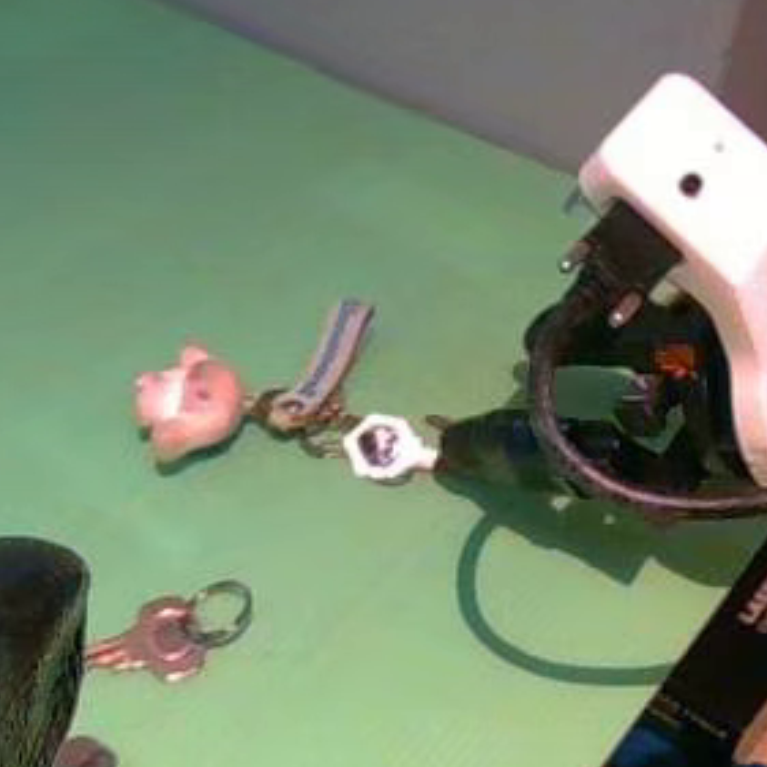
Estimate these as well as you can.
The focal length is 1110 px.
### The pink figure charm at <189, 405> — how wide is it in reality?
about 3.7 cm

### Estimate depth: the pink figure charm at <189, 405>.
about 36.8 cm

